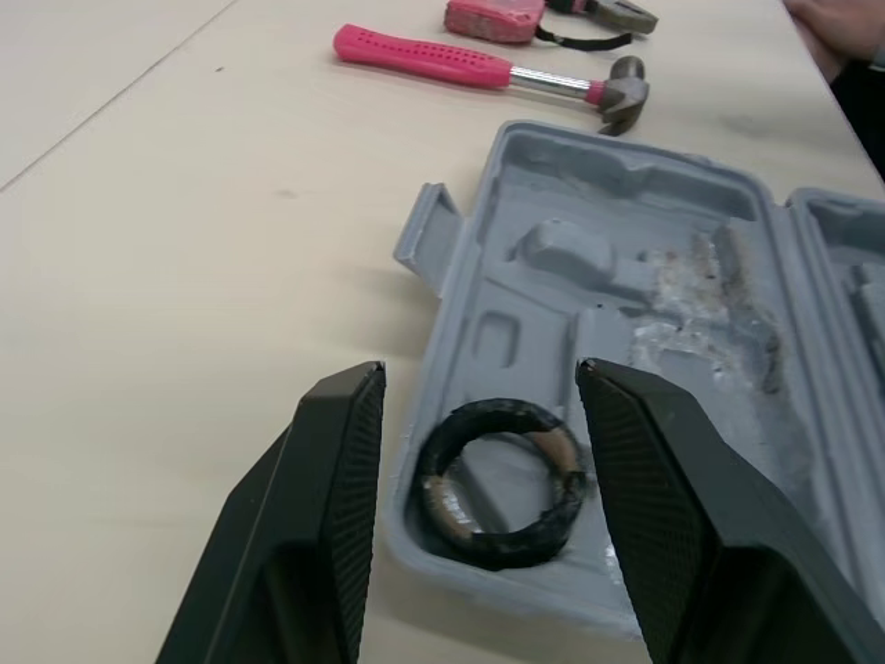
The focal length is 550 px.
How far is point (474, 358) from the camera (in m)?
0.167
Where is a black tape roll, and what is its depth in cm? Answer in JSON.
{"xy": [527, 547], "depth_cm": 13.0}
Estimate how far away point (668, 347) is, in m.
0.184
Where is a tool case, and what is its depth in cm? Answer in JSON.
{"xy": [643, 256], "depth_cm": 21.2}
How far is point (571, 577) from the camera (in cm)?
12.9
